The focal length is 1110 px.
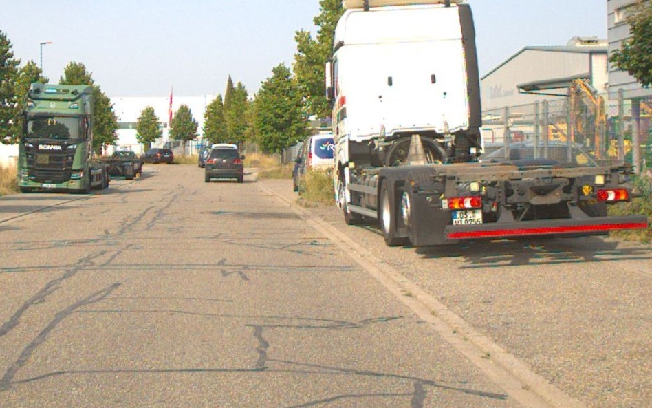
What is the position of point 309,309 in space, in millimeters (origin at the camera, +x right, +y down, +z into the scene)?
(-157, 910, 10135)

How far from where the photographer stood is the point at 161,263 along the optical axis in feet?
45.2

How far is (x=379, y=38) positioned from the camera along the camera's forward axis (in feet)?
65.1

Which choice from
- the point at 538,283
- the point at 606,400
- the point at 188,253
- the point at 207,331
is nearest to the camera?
the point at 606,400

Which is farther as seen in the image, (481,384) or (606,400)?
(481,384)

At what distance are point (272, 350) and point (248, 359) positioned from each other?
1.23ft

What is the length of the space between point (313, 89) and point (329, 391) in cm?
2140

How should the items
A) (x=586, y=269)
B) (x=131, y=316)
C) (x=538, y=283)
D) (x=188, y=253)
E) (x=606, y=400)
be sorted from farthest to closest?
(x=188, y=253)
(x=586, y=269)
(x=538, y=283)
(x=131, y=316)
(x=606, y=400)

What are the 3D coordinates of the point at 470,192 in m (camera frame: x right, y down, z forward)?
(1.65, -0.14, 13.02)

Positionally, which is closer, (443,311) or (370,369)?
(370,369)

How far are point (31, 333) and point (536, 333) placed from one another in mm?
3906

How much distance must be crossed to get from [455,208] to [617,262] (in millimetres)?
1872

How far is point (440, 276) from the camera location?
490 inches

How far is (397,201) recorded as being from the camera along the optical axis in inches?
608

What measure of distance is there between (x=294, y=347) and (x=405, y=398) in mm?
1700

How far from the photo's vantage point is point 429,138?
65.6 feet

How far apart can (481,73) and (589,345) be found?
1233 centimetres

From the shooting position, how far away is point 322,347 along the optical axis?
27.2 ft

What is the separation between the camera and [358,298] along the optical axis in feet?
35.9

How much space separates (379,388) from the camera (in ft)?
23.1

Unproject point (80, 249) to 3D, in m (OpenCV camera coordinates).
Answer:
(-3.51, 0.63, 15.73)

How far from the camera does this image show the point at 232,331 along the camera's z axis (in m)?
8.86
